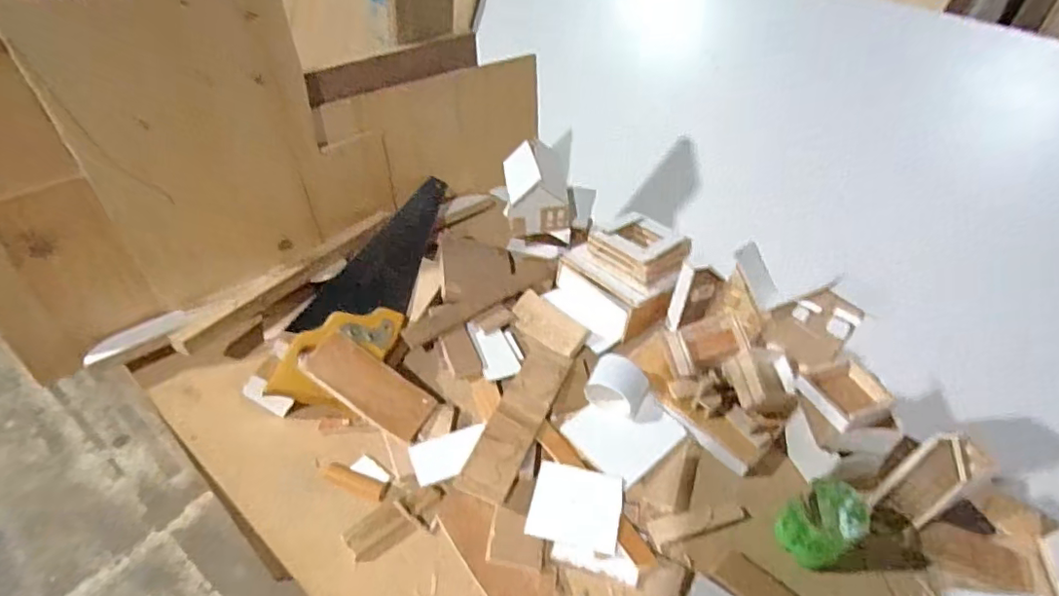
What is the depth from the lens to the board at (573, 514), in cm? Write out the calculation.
Opposite edges: (531, 496), (620, 517)
Physical size across the view: about 8.7 cm
Apparent size = sqrt((620 - 531)^2 + (517 - 496)^2) = 91 px
Focal length: about 560 px
Distance = focal length * physical size / apparent size = 560 * 8.7 / 91 = 53.5 cm
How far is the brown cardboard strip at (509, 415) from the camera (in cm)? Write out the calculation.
Opposite edges: (551, 351), (477, 498)
Physical size across the view: about 17.5 cm
Apparent size = sqrt((551 - 477)^2 + (498 - 351)^2) = 165 px
Distance = focal length * physical size / apparent size = 560 * 17.5 / 165 = 59.4 cm
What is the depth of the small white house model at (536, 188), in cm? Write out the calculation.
Opposite edges: (536, 140), (536, 234)
Physical size across the view: about 12.6 cm
Apparent size = 234 - 140 = 94 px
Distance = focal length * physical size / apparent size = 560 * 12.6 / 94 = 75.1 cm
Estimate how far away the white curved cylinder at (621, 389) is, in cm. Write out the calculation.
Opposite edges: (591, 372), (645, 399)
Physical size across the view: about 6.7 cm
Apparent size = sqrt((645 - 591)^2 + (399 - 372)^2) = 60 px
Distance = focal length * physical size / apparent size = 560 * 6.7 / 60 = 62.5 cm
